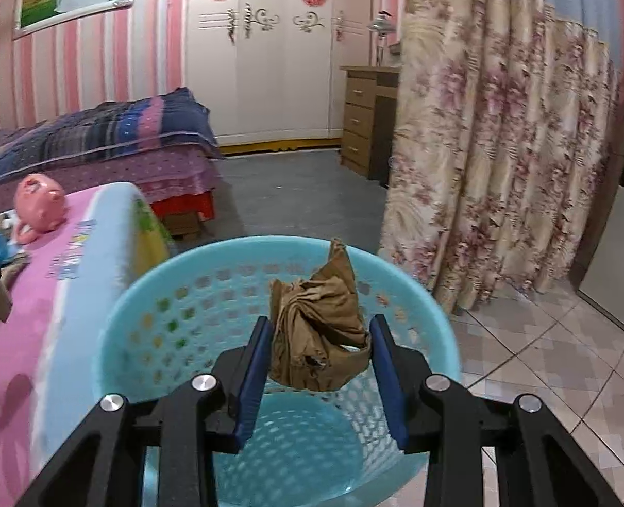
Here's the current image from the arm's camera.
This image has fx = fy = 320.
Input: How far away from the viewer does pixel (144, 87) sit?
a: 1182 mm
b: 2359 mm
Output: b
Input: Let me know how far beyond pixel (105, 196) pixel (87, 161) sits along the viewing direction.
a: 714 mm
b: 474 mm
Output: b
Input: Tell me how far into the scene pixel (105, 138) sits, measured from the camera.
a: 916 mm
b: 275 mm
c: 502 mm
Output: a
